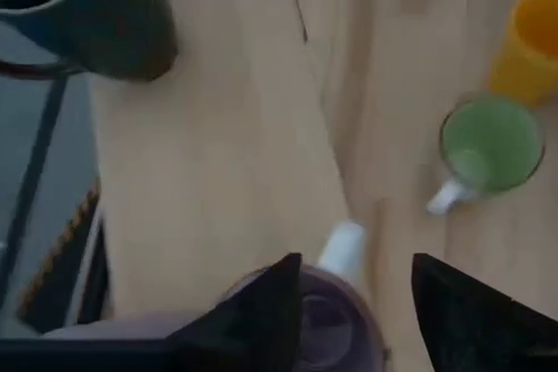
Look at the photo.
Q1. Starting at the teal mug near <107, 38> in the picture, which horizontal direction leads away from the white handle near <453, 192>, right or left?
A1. Left

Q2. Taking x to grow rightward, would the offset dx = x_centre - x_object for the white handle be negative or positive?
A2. Negative

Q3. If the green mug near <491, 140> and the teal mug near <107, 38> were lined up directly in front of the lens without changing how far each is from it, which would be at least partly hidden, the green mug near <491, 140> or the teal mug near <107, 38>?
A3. The green mug

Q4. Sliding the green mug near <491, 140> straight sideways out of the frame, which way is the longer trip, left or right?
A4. Left

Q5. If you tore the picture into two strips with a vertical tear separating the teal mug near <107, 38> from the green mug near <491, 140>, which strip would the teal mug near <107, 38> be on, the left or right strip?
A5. Left

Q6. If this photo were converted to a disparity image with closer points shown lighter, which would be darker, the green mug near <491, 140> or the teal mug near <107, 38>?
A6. The green mug

